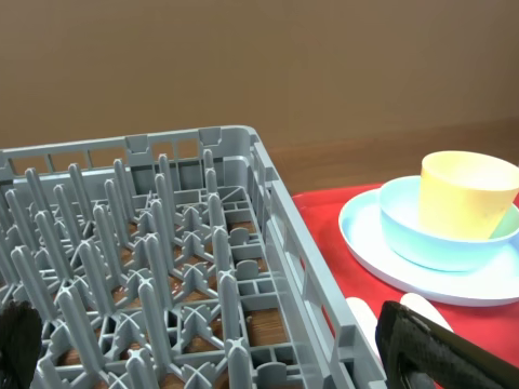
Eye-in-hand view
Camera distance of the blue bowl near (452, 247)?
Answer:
305 mm
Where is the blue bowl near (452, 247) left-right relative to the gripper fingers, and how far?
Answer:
right by 213 mm
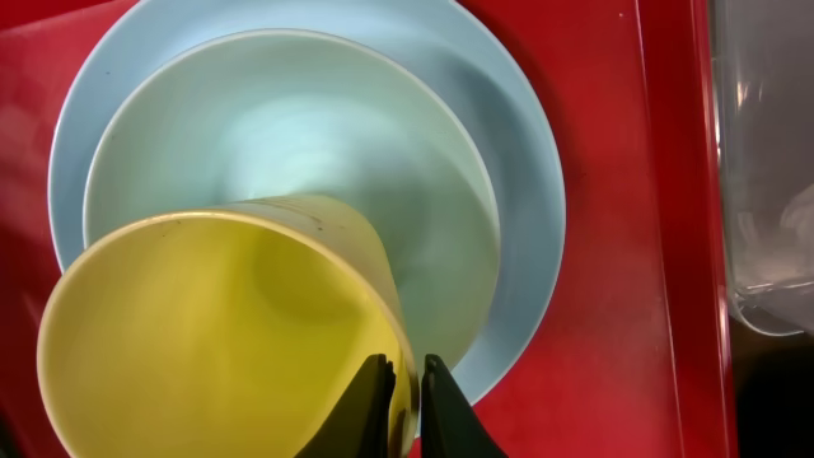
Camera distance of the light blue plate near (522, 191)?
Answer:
155 mm
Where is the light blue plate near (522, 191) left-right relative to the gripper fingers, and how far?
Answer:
right by 44 mm
